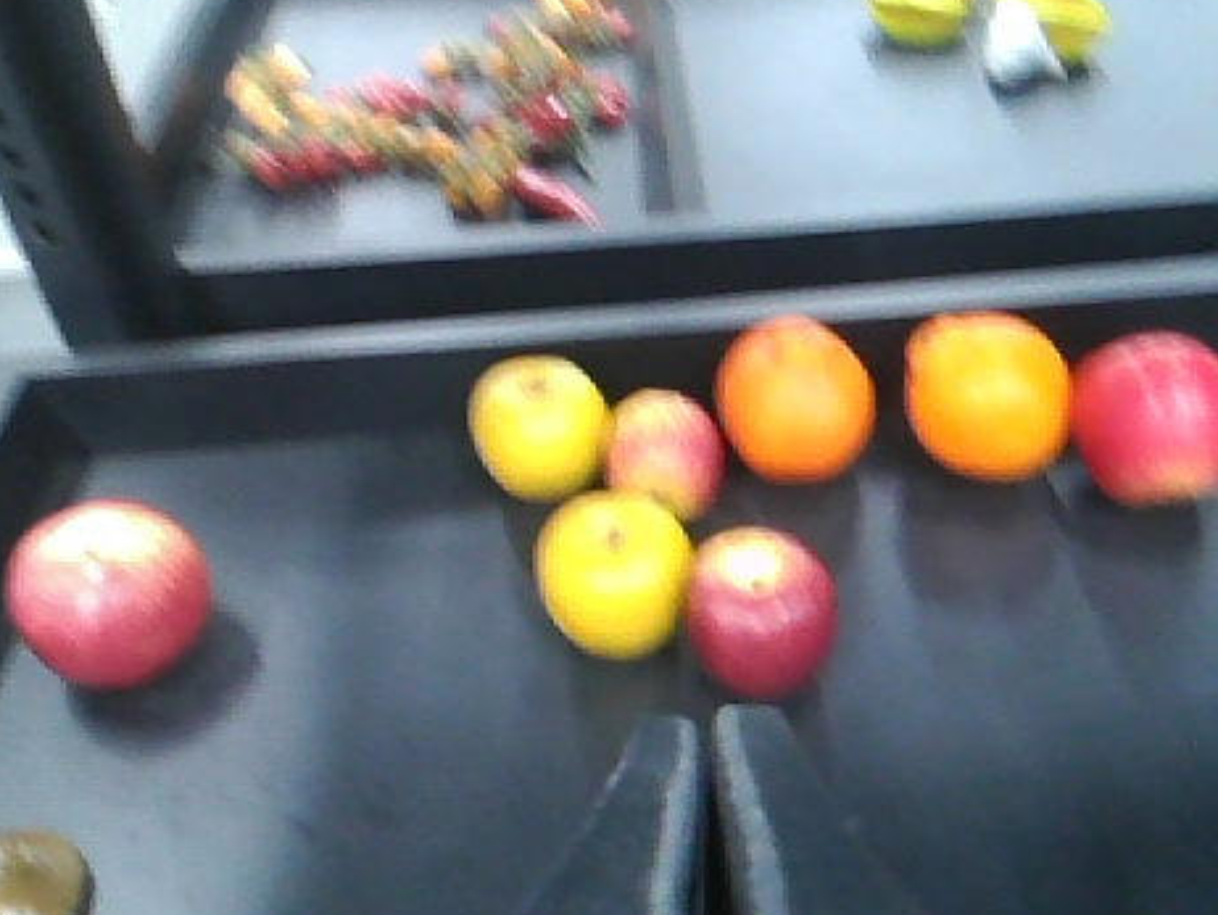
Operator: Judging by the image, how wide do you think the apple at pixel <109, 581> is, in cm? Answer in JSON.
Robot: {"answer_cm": 9.9}
